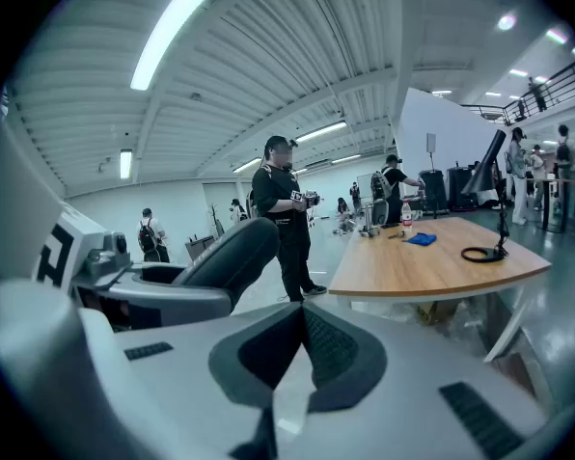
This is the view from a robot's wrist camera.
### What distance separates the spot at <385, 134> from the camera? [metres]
3.693 m

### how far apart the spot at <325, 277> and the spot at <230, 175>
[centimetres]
480.9 cm

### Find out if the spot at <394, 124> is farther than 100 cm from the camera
yes

